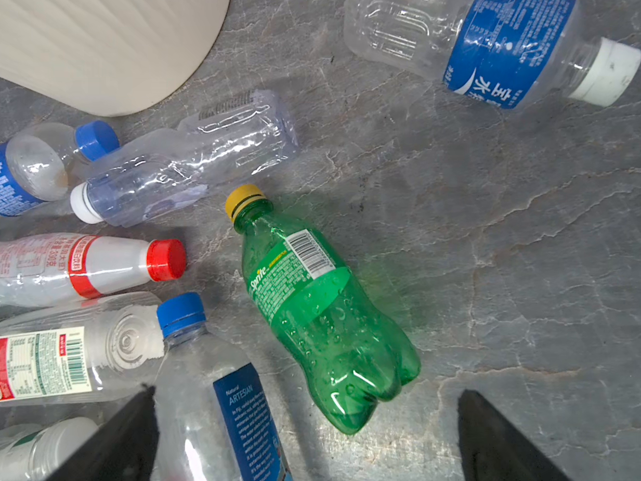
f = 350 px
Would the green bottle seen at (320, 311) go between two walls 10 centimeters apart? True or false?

True

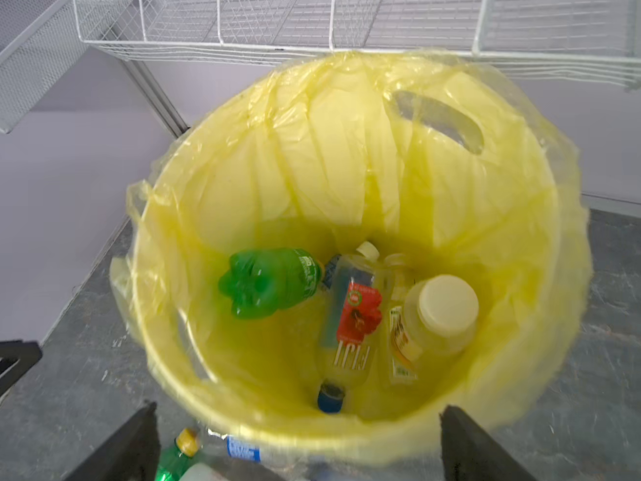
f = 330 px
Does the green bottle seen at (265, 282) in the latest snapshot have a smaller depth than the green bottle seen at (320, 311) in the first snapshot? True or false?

False

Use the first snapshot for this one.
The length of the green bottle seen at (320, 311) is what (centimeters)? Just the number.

16.0

